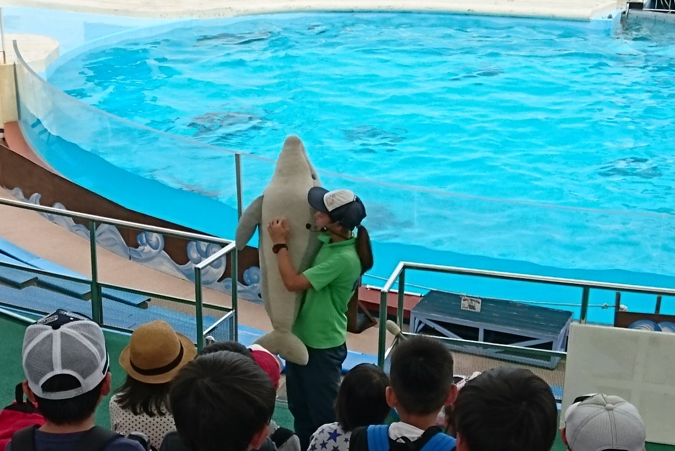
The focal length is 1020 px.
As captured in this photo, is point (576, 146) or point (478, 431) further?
point (576, 146)

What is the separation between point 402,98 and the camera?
15.0 m

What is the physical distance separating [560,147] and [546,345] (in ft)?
25.1

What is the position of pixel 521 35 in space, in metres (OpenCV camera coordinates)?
(3.22, -3.33, 17.95)

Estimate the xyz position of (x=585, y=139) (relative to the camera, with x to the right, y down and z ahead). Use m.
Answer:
(3.24, -1.12, 13.41)

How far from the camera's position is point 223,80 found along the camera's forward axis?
15.8 metres

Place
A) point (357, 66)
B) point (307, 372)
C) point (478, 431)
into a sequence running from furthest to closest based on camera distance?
1. point (357, 66)
2. point (307, 372)
3. point (478, 431)

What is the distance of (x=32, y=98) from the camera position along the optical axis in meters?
11.8

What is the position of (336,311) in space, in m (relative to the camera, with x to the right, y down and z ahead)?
(0.00, 0.35, 4.18)

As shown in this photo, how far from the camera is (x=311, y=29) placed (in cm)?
1846

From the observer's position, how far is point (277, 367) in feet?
10.5

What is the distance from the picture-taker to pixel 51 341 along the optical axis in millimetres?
2304

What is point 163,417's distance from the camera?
280 centimetres

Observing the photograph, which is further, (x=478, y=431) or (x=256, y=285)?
(x=256, y=285)

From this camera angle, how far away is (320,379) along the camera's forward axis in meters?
4.24

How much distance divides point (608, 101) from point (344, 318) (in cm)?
1134

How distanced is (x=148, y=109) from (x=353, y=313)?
27.1 feet

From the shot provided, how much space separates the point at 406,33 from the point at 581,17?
3071 millimetres

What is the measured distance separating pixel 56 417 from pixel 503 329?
11.5 feet

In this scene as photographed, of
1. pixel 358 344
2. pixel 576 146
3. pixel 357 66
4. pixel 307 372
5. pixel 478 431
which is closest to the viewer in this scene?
pixel 478 431

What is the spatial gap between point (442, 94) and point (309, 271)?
11469 millimetres

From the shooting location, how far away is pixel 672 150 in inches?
509

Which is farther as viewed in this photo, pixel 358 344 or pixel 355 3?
pixel 355 3
